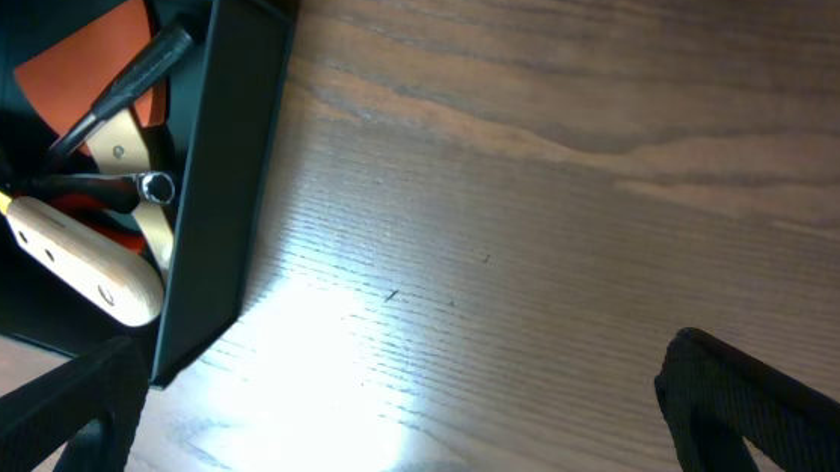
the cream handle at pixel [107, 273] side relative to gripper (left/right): left
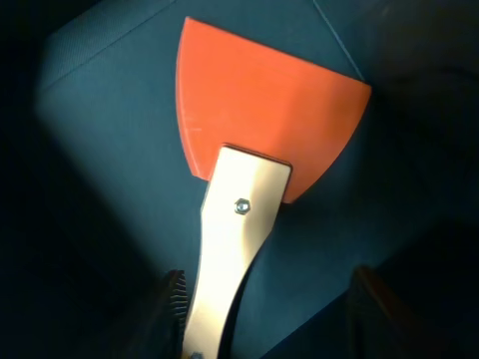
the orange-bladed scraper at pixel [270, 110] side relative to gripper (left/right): right
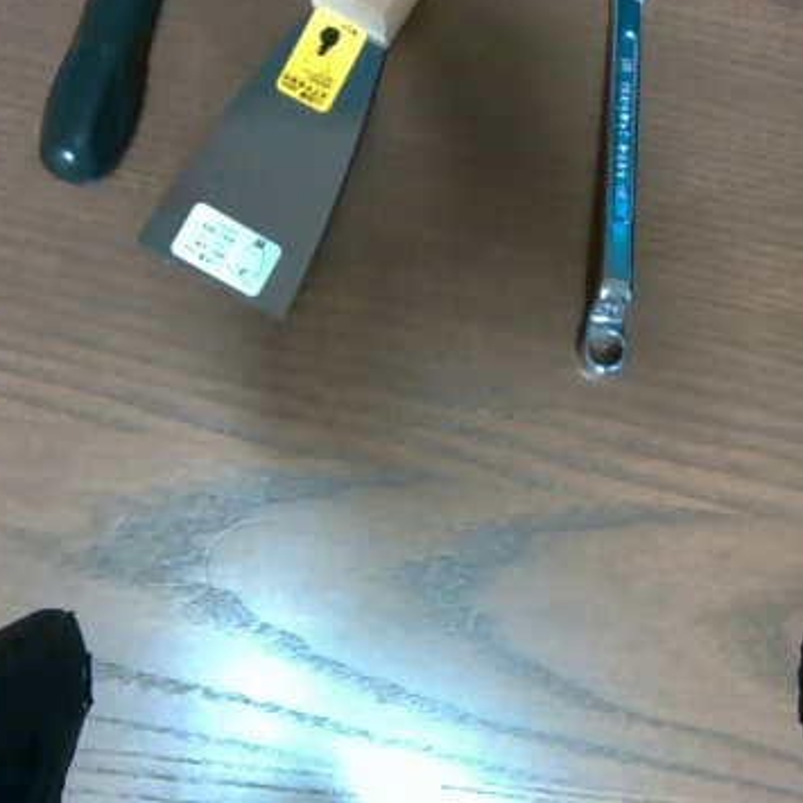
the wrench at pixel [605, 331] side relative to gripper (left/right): right
